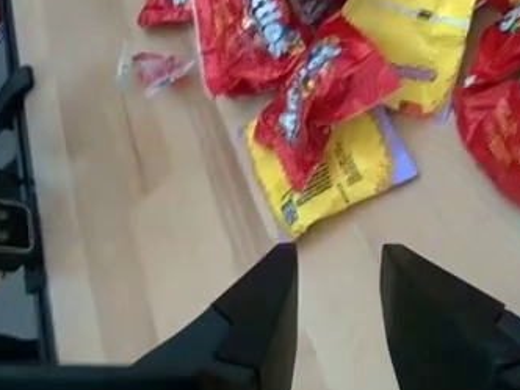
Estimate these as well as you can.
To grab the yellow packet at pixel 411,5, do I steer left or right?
right
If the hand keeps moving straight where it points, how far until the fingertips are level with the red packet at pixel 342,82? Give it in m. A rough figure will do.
~0.14 meters
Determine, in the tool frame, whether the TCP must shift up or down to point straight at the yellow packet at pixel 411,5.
up
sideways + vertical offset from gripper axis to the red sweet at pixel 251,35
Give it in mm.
34 millimeters left, then 29 millimeters up
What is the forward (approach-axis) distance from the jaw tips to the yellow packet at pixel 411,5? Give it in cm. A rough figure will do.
~15 centimeters
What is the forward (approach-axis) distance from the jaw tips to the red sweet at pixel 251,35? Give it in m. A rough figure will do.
~0.19 meters
